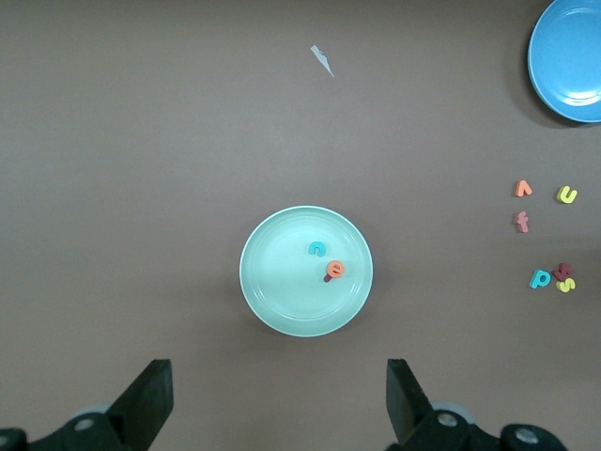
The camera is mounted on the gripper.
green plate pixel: [272, 301]
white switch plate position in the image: not in view
